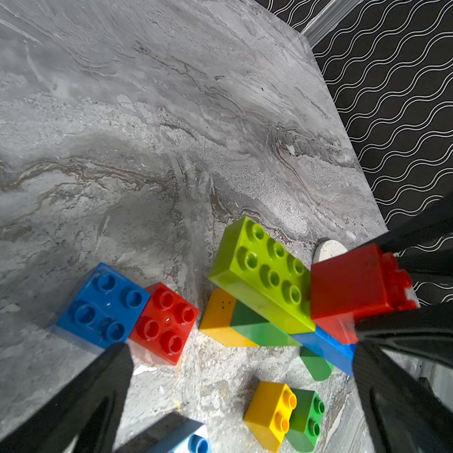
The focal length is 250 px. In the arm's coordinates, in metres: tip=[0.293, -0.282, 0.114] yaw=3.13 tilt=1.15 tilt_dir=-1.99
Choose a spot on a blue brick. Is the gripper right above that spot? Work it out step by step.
Blue brick: at (108, 304)
Where the gripper would land: (165, 362)
Offset right in the image ≈ -0.036 m
Offset up in the image ≈ 0.024 m
Image right, in the arm's axes = (cos(yaw), sin(yaw)) = (cos(3.13), sin(3.13)) = (-1.000, 0.012)
Image up, in the arm's axes = (-sin(yaw), cos(yaw)) = (-0.012, -1.000)
Move = offset right × image right + offset up × image up = -0.036 × (-1.000, 0.012) + 0.024 × (-0.012, -1.000) = (0.036, -0.024) m
Target = tip + move = (0.293, -0.282) + (0.036, -0.024) = (0.329, -0.306) m
Length of the move = √(0.036² + (-0.024)²) = 0.043 m
Lined up (within 0.02 m)? 0.043 ≥ 0.02, so no
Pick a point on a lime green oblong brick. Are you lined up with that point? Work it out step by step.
Lime green oblong brick: at (256, 271)
Where the gripper would land: (165, 362)
Offset right in the image ≈ 0.014 m
Offset up in the image ≈ 0.037 m
Image right, in the arm's axes = (cos(yaw), sin(yaw)) = (cos(3.13), sin(3.13)) = (-1.000, 0.012)
Image up, in the arm's axes = (-sin(yaw), cos(yaw)) = (-0.012, -1.000)
Move = offset right × image right + offset up × image up = 0.014 × (-1.000, 0.012) + 0.037 × (-0.012, -1.000) = (-0.014, -0.037) m
Target = tip + move = (0.293, -0.282) + (-0.014, -0.037) = (0.279, -0.319) m
Length of the move = √((-0.014)² + (-0.037)²) = 0.040 m
Lined up (within 0.02 m)? 0.040 ≥ 0.02, so no
